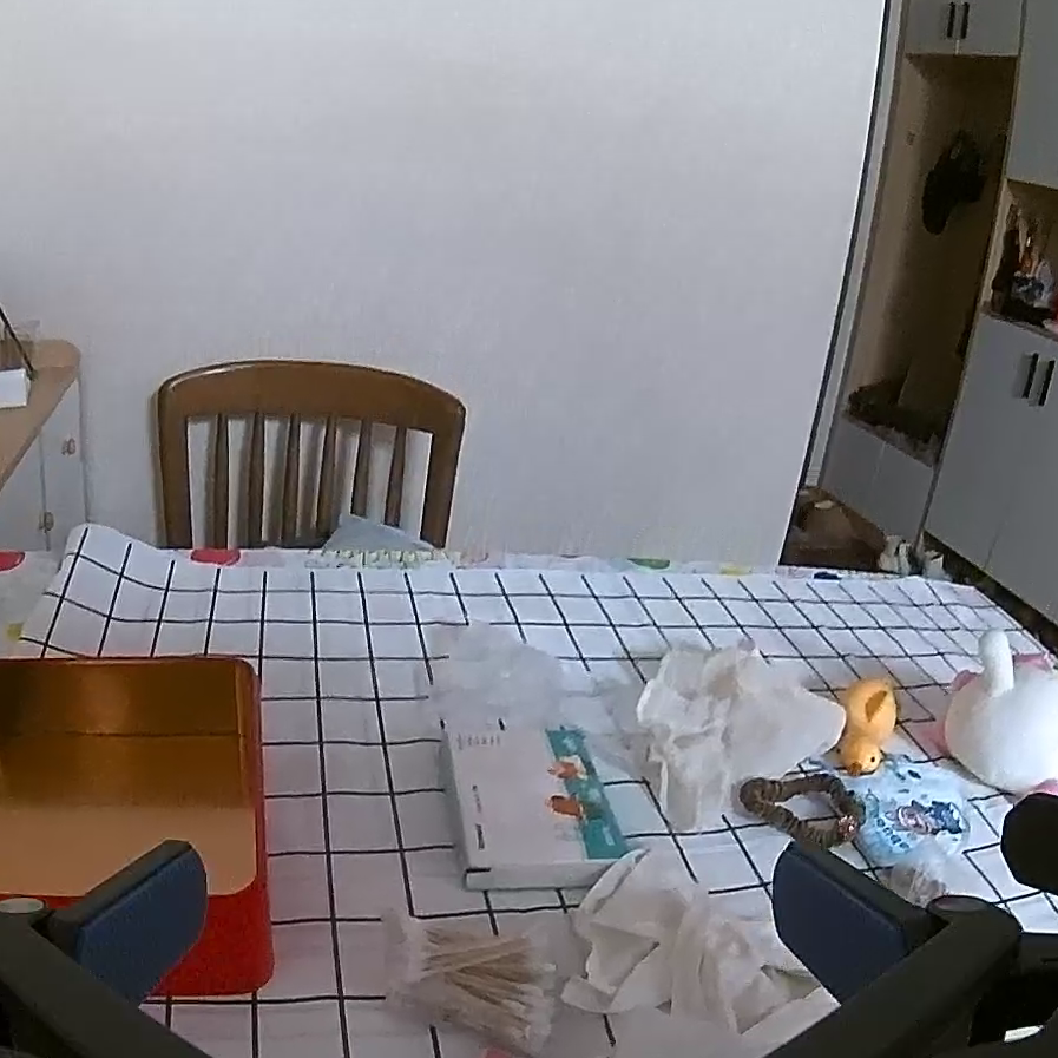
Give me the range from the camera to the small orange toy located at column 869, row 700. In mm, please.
It's 600 millimeters away.
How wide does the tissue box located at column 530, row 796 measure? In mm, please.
84 millimeters or so.
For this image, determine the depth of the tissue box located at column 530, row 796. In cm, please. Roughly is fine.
Depth: 48 centimeters.
